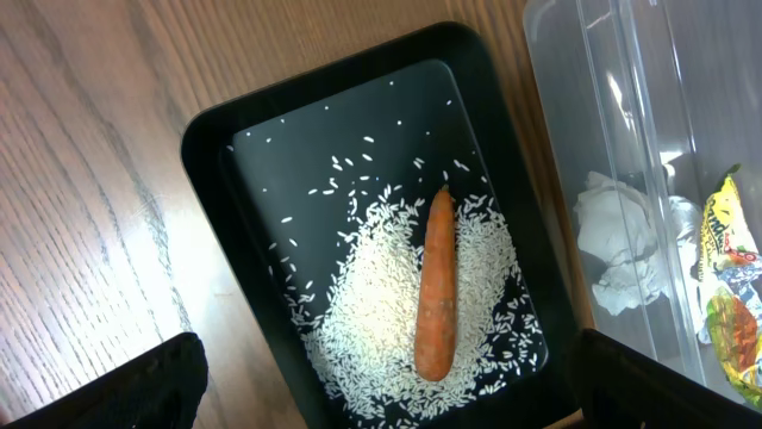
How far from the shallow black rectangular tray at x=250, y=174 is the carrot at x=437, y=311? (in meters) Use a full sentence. The segment joining the carrot at x=437, y=311 and the shallow black rectangular tray at x=250, y=174 has a length of 0.153 meters.
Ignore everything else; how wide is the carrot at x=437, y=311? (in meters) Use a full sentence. The span of the carrot at x=437, y=311 from edge to edge is 0.022 meters.
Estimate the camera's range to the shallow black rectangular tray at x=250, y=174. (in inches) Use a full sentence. The depth of the shallow black rectangular tray at x=250, y=174 is 10.0 inches.
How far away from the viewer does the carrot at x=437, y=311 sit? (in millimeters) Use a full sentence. From the viewpoint of this photo, the carrot at x=437, y=311 is 256 millimeters away.
